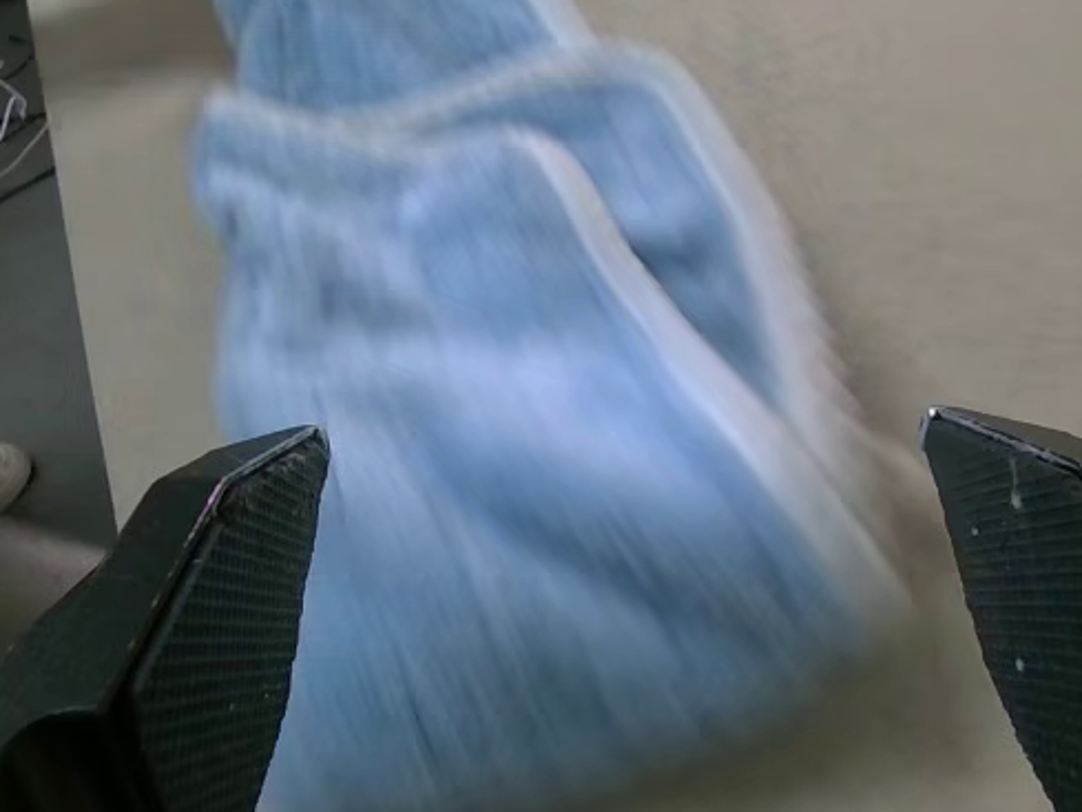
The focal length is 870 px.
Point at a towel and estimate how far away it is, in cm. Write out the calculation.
Pixel: (510, 257)
Opposite edges: (220, 370), (814, 305)
Size in pixels = √((814 − 220)² + (370 − 305)²) = 598 px
True size ≈ 13.4 cm
Depth = focal length × true size ÷ size in pixels = 870 × 13.4 ÷ 598 = 19.5 cm
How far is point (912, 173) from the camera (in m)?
0.23
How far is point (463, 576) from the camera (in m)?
0.14
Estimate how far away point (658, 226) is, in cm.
20.3
